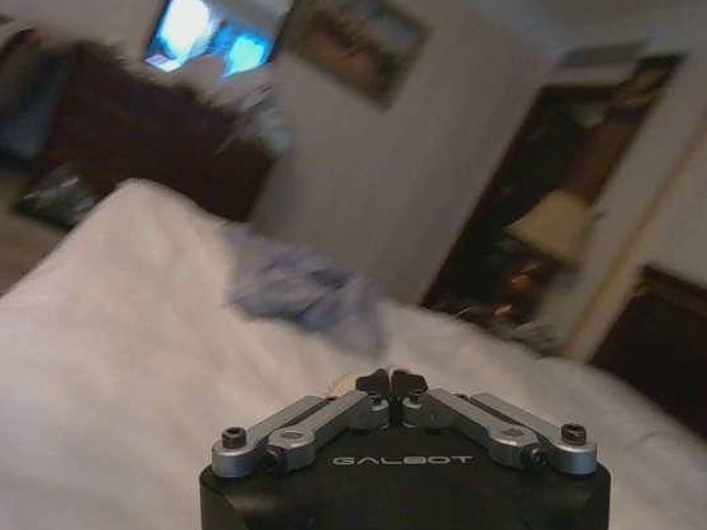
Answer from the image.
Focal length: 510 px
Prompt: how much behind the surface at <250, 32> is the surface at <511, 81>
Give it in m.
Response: 0.54 metres

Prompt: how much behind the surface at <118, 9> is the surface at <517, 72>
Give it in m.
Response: 0.73 metres

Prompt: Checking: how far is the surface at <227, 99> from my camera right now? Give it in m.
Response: 2.93 metres

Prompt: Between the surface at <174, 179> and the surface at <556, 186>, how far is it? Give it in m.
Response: 2.56 metres

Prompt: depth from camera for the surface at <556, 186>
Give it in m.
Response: 3.59 metres

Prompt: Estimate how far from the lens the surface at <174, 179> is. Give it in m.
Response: 2.89 metres

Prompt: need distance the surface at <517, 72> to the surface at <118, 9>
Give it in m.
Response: 2.69 metres

